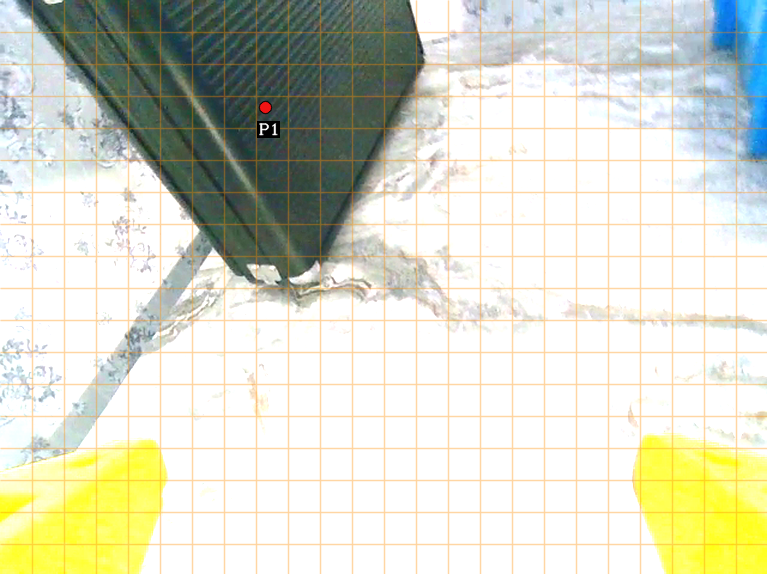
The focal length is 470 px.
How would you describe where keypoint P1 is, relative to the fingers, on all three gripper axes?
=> The move is 0.072 metres to the left, 0.050 metres up and 0.205 metres forward.
